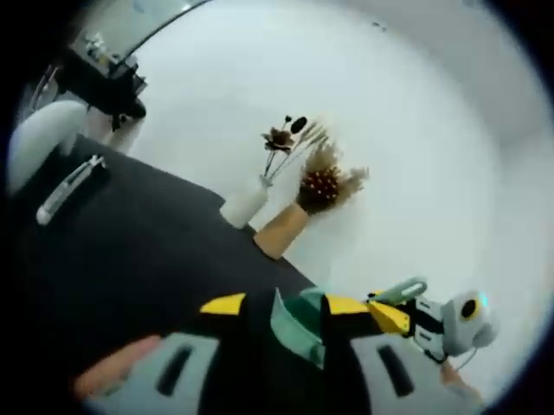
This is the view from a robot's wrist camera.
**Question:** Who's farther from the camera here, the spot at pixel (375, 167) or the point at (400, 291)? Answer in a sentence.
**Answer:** Of the spot at pixel (375, 167) and the point at (400, 291), the one sitting further away is the spot at pixel (375, 167).

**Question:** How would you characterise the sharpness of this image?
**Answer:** The image is rather soft and blurry.

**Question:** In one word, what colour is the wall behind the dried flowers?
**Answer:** White

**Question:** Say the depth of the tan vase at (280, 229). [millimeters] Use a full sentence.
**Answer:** The distance between the camera and the tan vase at (280, 229) comes out to 430mm.

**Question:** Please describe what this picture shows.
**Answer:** The picture shows a wide-angle view of a dark tabletop against a pale wall, with two vases of dried flowers and a gripper with yellow and grey parts in the foreground.

